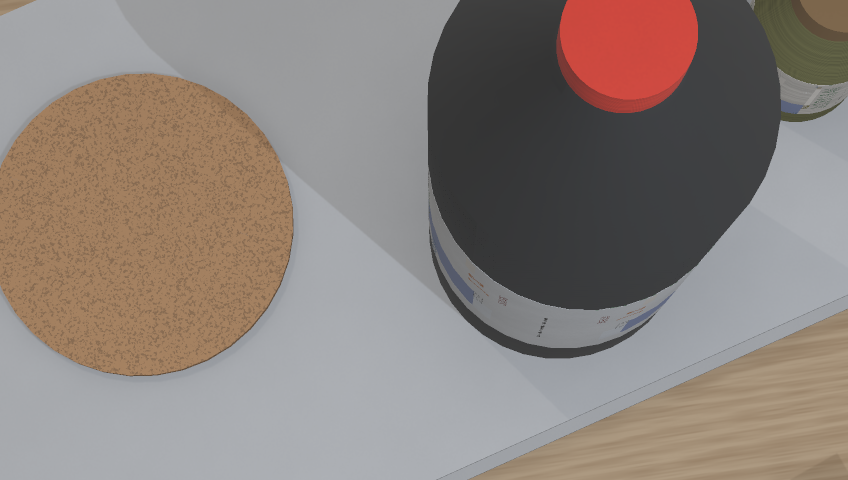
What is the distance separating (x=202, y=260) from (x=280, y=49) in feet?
0.258

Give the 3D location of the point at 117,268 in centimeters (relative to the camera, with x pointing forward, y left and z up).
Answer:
(83.3, 10.4, -1.0)

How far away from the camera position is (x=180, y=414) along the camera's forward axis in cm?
83.1

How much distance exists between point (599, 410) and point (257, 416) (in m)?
0.194

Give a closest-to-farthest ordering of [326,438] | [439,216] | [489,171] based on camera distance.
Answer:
[489,171] < [439,216] < [326,438]

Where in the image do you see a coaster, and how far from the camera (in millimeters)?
(142, 224), 835 millimeters

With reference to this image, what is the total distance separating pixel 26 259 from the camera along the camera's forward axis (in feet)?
2.736

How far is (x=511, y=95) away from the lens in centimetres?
57.2

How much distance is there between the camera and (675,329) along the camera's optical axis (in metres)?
0.834

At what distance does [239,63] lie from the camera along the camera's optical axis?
33.34 inches

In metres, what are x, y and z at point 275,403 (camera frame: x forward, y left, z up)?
(0.831, 0.050, -0.055)

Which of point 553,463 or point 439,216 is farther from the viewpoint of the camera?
point 553,463

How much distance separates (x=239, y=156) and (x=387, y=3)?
0.074 meters

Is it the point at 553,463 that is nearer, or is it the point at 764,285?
the point at 764,285

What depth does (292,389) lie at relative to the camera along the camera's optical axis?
832 millimetres

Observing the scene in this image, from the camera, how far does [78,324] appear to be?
32.71 inches

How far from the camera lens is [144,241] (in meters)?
0.835

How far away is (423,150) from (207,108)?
7.6cm
